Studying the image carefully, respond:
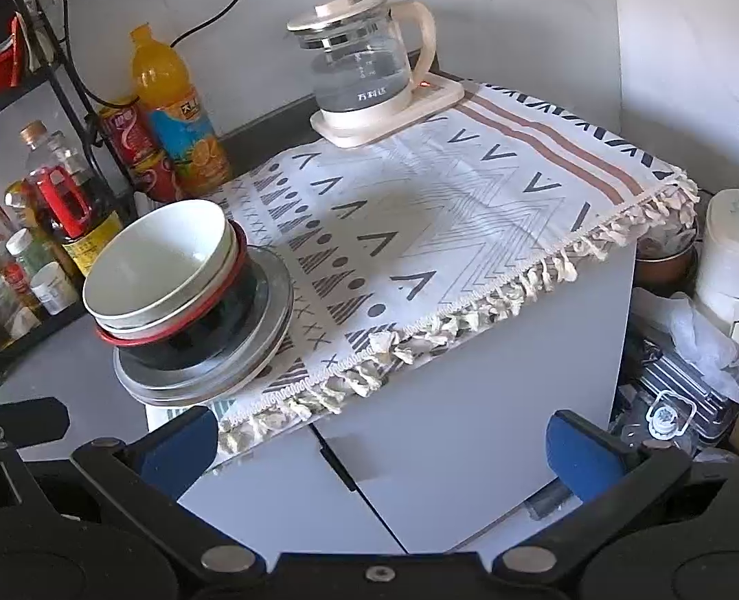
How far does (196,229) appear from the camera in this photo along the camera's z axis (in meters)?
0.476

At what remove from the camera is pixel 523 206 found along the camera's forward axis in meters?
0.536

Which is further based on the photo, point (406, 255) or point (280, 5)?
point (280, 5)

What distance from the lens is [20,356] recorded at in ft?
2.054

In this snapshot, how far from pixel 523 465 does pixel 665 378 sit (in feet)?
1.097

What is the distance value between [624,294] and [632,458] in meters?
0.673

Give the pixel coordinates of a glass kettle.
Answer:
(366,73)

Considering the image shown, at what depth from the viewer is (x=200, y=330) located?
417 millimetres

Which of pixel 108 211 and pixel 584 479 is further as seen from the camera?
pixel 108 211

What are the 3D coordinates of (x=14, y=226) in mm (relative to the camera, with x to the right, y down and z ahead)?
(-502, -101, 592)

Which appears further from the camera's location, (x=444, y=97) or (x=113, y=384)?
(x=444, y=97)

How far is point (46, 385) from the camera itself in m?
0.565

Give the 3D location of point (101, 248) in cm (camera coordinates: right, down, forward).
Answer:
(-35.1, -6.6, 60.4)

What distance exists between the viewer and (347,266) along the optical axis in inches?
21.47

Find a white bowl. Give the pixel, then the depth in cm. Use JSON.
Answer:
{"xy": [156, 266], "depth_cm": 48.7}

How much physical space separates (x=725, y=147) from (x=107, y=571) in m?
1.286

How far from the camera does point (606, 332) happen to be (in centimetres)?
71.7

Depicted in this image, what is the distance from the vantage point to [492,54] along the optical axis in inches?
37.10

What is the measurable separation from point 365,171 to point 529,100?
0.277m
